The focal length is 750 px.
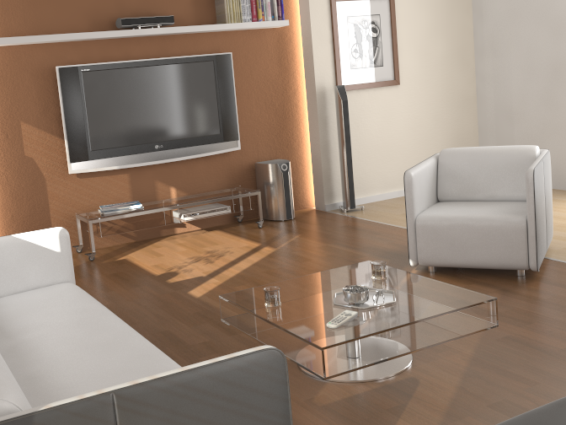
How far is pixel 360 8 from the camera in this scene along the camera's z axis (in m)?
7.07

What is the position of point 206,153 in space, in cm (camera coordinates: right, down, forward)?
(-68, -53, 663)

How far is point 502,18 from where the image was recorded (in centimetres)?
746

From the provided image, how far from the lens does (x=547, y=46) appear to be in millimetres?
7076

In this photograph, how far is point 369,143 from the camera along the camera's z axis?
24.0ft

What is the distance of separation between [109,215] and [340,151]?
89.7 inches

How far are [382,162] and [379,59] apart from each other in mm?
999

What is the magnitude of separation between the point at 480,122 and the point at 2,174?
4846 millimetres

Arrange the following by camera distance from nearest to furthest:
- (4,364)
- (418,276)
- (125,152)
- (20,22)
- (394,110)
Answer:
(4,364), (418,276), (20,22), (125,152), (394,110)

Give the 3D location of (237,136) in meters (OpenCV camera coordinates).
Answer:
(-0.41, -0.69, 6.75)

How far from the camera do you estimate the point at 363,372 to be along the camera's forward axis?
132 inches

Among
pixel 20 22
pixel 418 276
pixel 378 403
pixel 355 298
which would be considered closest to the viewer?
pixel 378 403

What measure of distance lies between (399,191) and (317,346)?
4815 millimetres

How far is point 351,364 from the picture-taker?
300 cm

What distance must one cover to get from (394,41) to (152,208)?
296 cm

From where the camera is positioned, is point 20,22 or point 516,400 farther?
point 20,22

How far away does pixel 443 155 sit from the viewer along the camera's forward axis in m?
5.23

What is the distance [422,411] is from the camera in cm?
297

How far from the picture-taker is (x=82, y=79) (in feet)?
19.6

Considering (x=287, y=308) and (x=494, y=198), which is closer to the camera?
(x=287, y=308)

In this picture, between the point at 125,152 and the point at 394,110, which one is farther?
the point at 394,110

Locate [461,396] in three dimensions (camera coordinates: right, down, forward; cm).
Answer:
(71, 73, 308)

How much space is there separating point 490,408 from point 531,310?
119 centimetres
